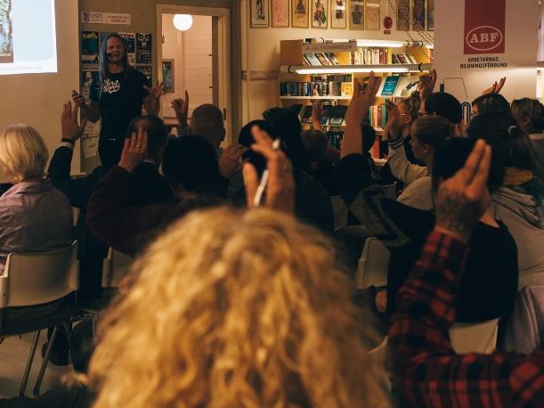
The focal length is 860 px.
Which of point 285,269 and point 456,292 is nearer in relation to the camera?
point 285,269

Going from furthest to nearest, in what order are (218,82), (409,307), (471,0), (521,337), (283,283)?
(218,82), (471,0), (521,337), (409,307), (283,283)

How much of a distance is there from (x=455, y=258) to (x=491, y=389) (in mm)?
255

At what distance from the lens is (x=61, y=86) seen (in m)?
7.82

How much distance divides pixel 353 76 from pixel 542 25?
501 centimetres

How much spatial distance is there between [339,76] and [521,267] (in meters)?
7.06

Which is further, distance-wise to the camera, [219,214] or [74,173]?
[74,173]

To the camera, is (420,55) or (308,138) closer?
(308,138)

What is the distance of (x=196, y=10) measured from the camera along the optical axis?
9.34 metres

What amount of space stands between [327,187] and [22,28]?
150 inches

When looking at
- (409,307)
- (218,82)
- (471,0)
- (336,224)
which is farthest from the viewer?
(218,82)

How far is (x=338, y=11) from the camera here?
430 inches

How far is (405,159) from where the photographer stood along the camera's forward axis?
189 inches

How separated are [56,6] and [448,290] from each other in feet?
22.4

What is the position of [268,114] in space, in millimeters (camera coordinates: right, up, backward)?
(-15, 376, -3605)

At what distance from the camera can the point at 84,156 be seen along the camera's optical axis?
8.12 meters

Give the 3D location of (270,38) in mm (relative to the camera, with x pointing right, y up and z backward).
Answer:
(-21, 1944, -10099)

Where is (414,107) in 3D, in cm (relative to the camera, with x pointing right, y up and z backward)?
(103, 70, -617)

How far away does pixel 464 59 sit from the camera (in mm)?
6344

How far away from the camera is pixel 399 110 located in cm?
523

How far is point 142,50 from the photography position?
28.6 ft

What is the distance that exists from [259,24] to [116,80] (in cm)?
387

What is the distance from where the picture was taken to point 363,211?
9.06 ft
